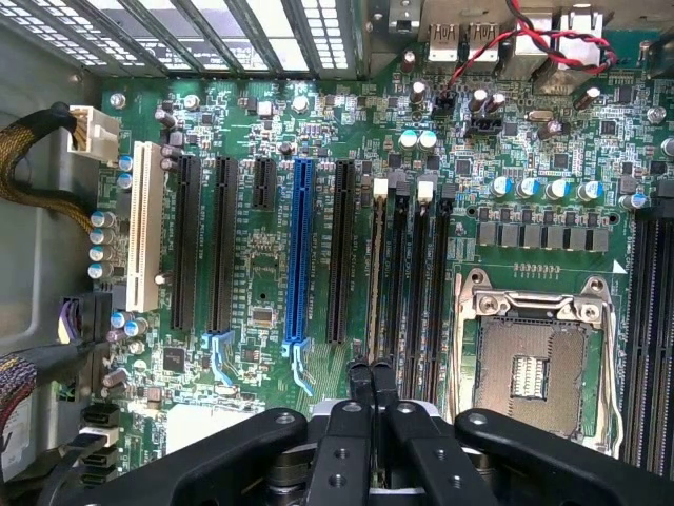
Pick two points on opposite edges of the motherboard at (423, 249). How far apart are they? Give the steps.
Actual size: about 27.2 cm
Opposite edges: (95, 260), (634, 243)
Apparent size = sqrt((634 - 95)^2 + (260 - 243)^2) = 539 px
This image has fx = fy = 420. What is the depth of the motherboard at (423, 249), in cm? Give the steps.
Depth = focal length * actual size / apparent size = 420 * 27.2 / 539 = 21.2 cm
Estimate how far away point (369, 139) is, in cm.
20.9
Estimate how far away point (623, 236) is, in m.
0.196
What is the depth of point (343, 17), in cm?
15.2
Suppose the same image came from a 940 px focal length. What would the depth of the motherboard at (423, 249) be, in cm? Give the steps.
Depth = focal length * actual size / apparent size = 940 * 27.2 / 539 = 47.4 cm
